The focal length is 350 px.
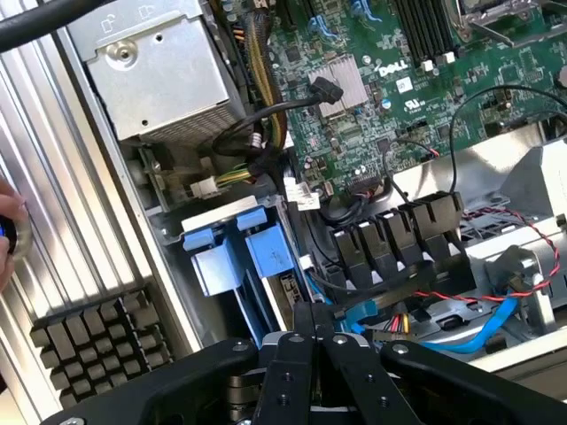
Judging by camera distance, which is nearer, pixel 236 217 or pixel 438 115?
pixel 236 217

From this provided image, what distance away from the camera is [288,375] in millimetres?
86

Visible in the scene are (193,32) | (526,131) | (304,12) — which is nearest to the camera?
(193,32)

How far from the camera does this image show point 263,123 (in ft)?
1.06

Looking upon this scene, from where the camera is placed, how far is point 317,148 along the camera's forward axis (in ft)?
1.09

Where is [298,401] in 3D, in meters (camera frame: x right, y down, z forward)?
(0.003, 0.040, 0.074)

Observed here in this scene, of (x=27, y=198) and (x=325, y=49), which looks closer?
(x=325, y=49)

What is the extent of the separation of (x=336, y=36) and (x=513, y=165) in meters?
0.22

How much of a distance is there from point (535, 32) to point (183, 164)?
1.118ft

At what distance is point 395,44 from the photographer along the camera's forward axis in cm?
31.9

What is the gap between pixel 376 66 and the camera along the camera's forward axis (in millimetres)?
322

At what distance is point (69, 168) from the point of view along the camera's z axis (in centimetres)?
35.2

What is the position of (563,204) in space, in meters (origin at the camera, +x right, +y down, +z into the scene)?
(0.210, -0.008, 0.257)

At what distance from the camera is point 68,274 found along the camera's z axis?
1.195 feet

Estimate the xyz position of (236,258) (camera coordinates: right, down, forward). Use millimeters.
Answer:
(-29, 26, 215)

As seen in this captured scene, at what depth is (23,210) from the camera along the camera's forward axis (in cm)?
34.7

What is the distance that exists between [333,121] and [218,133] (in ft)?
0.39

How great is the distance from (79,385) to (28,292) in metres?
0.11

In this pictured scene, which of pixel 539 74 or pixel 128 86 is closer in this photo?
pixel 128 86

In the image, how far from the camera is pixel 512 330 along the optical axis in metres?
0.21

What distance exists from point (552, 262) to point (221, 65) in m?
0.23

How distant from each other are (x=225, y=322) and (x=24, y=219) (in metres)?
0.25

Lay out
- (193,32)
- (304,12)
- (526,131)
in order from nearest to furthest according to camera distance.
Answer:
(193,32)
(304,12)
(526,131)
